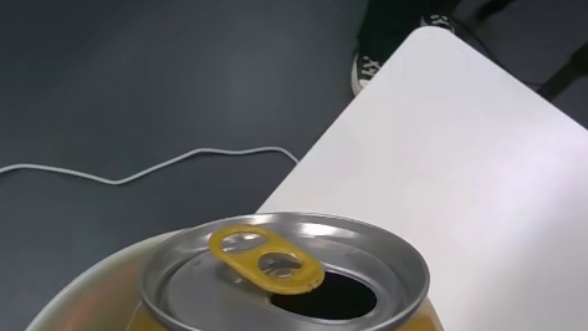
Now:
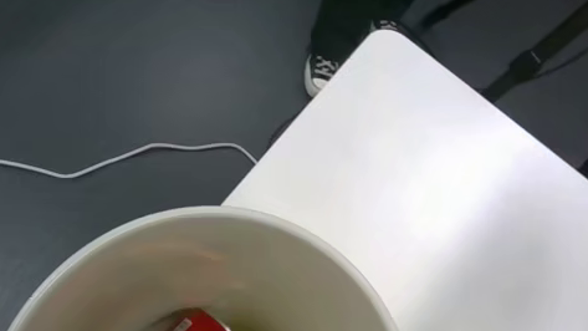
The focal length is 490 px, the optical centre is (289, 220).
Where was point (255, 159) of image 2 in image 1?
[300, 163]
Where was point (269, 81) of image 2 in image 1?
[314, 83]
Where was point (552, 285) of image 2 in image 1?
out of view
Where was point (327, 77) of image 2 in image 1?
[370, 77]
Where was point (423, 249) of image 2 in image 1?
[470, 260]
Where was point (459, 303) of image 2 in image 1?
[510, 319]
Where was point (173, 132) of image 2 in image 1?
[218, 137]
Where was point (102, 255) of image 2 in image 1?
[102, 277]
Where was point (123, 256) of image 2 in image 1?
[128, 277]
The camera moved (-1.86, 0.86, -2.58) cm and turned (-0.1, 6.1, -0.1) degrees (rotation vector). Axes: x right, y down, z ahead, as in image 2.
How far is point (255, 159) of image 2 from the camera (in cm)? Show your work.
In image 1: (300, 163)
Lens distortion: small
Without the rotation = (300, 163) rotated by (0.1, -6.1, 0.1) degrees = (248, 162)
Shift in x = 248 - 255 = -7 px, too small to triangulate
Depth: about 141.0 cm
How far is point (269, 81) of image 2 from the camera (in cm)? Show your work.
In image 1: (314, 83)
Lens distortion: small
Without the rotation = (314, 83) rotated by (0.1, -6.1, 0.1) degrees = (262, 82)
Shift in x = 262 - 269 = -7 px, too small to triangulate
Depth: about 152.3 cm
